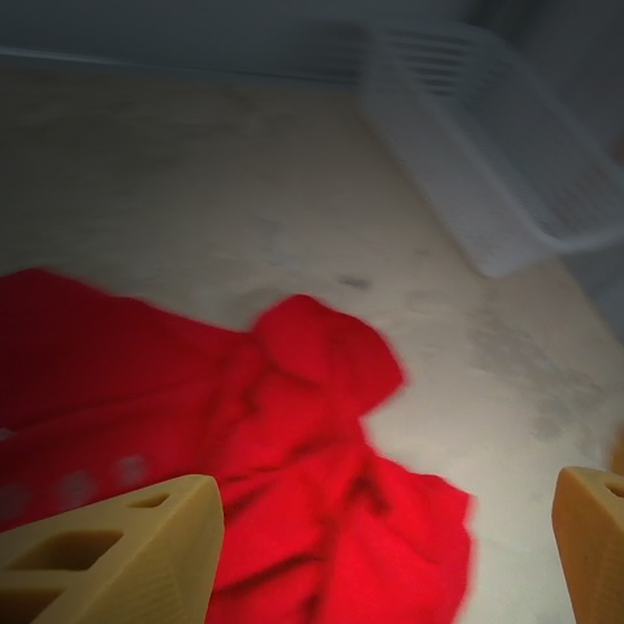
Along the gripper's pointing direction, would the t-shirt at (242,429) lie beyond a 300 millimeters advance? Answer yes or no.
No
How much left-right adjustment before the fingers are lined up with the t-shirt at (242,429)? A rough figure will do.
It's 85 millimeters left.
